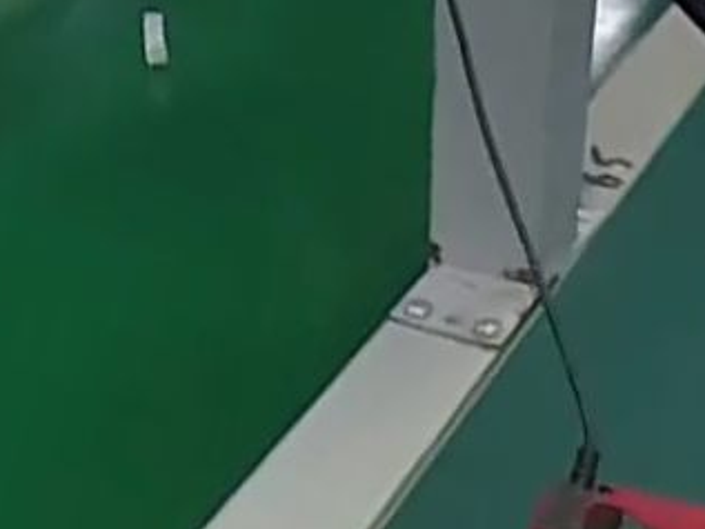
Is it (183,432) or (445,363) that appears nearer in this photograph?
(445,363)

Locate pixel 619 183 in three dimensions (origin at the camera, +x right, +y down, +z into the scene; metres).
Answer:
(0.103, -0.031, 0.534)

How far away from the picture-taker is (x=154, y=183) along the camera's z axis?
80.0cm

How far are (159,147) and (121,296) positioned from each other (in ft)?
0.508

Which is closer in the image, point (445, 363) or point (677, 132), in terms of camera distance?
point (445, 363)

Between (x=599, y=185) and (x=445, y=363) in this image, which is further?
(x=599, y=185)

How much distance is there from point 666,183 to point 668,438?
11.4cm

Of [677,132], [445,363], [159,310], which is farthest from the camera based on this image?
[159,310]

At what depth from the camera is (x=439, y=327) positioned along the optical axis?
453 mm

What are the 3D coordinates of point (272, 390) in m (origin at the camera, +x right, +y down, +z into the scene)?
(-0.052, 0.082, 0.914)

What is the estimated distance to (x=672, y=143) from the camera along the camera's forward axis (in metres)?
0.517

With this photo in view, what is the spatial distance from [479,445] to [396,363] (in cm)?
4.3

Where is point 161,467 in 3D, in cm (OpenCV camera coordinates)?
(-13.7, 14.6, 100.2)

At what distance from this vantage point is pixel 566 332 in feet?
1.488

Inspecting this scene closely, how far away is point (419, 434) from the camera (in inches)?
16.40

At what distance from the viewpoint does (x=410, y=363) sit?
0.444 m

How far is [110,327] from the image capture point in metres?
0.927

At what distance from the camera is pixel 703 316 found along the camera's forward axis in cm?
45.1

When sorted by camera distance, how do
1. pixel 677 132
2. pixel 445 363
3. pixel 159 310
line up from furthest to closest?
pixel 159 310, pixel 677 132, pixel 445 363

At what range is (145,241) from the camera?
84.8cm

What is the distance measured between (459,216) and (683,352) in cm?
8.5

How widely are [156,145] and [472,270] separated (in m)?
0.341

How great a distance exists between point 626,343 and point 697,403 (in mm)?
30
